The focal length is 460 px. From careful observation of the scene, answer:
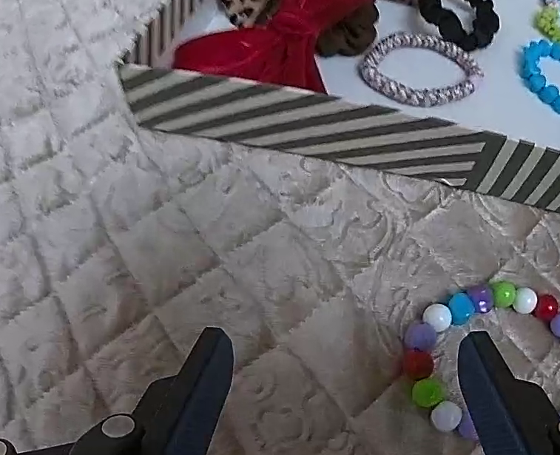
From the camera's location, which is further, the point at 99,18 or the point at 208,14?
the point at 99,18

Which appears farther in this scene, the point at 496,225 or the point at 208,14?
the point at 208,14

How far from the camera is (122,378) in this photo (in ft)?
0.454

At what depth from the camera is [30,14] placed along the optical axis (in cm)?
26.9

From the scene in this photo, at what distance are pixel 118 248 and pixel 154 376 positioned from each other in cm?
5.3

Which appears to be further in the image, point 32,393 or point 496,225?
point 496,225

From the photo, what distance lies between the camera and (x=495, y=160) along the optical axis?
0.155 metres

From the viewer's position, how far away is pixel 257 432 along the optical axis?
0.419 ft

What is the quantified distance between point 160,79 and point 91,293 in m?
0.084

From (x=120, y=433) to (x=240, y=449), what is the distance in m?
0.060

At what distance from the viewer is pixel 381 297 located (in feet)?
0.500

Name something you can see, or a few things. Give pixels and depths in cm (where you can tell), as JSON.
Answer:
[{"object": "multicolor bead bracelet", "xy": [504, 354]}, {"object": "red bow", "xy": [305, 21], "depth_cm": 18.5}]

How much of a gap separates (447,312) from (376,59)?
0.130m

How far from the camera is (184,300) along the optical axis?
0.506 ft

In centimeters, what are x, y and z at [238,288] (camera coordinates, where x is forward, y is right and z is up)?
(15.6, -1.4, -2.1)

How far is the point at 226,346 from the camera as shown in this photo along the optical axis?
115 millimetres

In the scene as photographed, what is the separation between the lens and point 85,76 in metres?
0.227

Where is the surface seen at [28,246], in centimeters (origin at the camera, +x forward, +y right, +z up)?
(16.9, -10.5, -0.8)
